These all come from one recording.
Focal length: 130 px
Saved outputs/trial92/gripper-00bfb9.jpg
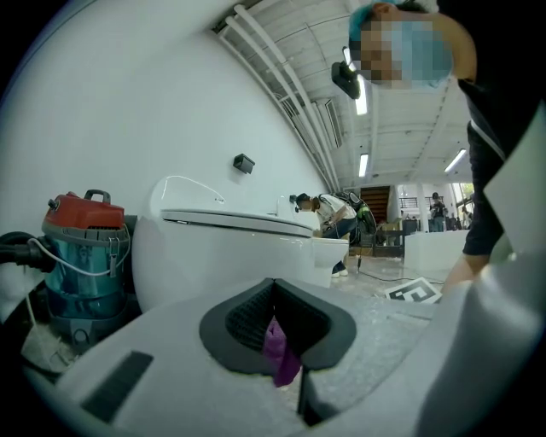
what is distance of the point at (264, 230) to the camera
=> 0.18 m
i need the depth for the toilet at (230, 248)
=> 0.17 m
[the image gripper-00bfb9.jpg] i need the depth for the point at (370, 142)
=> 2.54 m
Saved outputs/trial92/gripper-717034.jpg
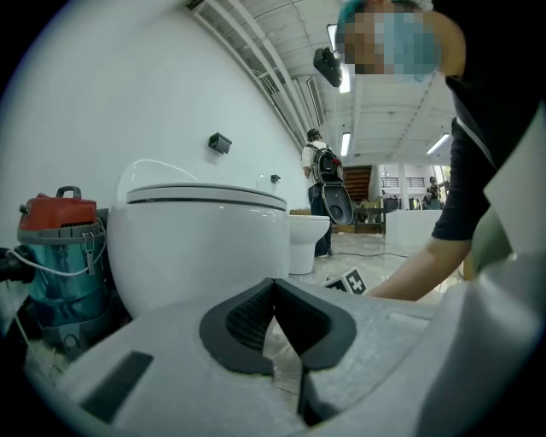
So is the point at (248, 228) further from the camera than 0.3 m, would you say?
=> no
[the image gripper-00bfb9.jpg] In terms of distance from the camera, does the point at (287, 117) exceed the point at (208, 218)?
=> yes
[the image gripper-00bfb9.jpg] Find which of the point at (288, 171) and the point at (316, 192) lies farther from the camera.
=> the point at (316, 192)
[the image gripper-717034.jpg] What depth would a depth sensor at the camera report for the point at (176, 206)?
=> 0.14 m
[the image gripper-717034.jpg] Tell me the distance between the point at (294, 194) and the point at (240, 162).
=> 1.92 m
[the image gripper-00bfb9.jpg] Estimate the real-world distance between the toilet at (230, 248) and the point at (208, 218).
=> 0.05 m
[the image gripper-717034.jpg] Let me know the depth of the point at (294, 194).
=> 3.03 m
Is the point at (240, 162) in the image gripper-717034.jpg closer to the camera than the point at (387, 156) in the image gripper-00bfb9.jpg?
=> yes
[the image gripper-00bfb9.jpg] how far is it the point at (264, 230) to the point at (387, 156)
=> 4.64 m
